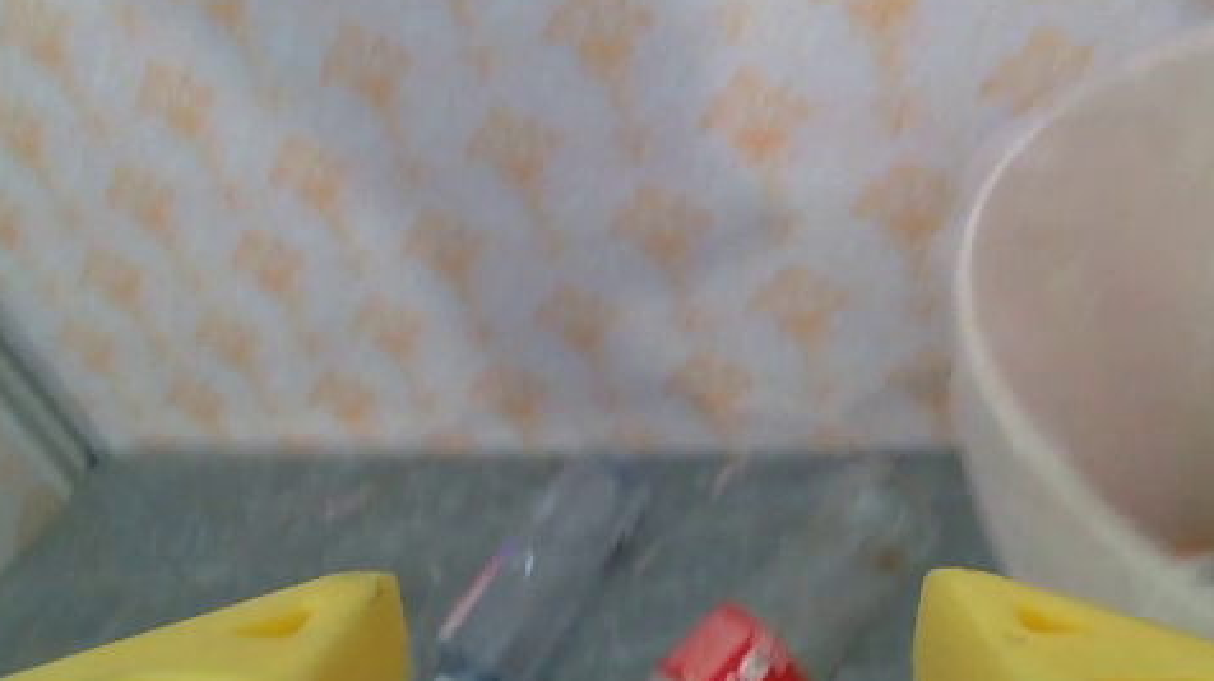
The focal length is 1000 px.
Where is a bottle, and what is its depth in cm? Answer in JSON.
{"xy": [524, 600], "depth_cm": 52.8}
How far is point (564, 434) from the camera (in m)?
0.688
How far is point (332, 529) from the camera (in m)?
0.677
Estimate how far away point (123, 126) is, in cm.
63.5
